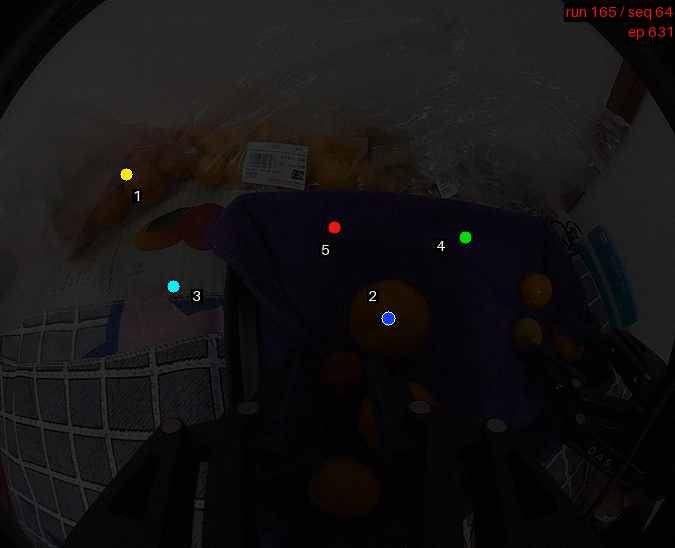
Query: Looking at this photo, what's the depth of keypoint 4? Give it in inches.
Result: around 8.1 in
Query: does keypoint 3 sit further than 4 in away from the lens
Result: yes
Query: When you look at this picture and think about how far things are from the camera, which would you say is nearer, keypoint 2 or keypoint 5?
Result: keypoint 2
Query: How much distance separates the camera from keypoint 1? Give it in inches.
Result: around 6.1 in
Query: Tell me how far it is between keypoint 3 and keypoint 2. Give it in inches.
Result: around 5.4 in
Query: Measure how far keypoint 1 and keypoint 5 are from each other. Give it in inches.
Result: around 7.5 in
